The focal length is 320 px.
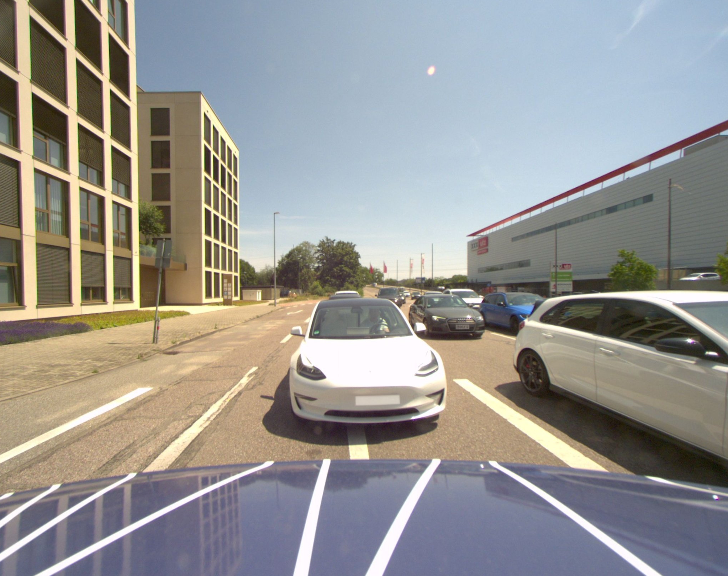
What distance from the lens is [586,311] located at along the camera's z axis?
4170 millimetres

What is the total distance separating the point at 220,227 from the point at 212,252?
14.5 feet

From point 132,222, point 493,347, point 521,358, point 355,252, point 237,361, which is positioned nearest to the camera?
point 521,358

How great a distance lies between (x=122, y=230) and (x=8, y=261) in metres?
9.13

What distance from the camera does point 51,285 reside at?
14.4 metres

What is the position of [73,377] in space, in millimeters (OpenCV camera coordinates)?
(-6549, 1998, 6459)

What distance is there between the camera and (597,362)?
3.65m

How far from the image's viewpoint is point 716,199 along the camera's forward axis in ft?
213

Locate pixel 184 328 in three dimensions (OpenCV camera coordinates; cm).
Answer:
(-894, 199, 1497)

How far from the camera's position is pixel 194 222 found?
109 ft

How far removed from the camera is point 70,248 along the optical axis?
613 inches

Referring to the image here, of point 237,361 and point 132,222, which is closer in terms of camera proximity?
point 237,361

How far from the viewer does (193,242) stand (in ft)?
109

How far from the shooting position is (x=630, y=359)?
3355 millimetres

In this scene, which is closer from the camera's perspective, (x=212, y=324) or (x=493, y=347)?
(x=493, y=347)

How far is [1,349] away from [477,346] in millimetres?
14184

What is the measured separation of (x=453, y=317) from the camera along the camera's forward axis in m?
10.4

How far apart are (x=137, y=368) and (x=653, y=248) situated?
313ft

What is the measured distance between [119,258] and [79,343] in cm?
1219

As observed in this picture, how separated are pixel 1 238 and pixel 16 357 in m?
8.31

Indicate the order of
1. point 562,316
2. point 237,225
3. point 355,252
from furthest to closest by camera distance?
point 355,252, point 237,225, point 562,316

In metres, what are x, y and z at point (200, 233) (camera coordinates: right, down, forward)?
(-17.93, -5.82, 33.28)

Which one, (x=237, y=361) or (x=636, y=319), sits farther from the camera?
(x=237, y=361)
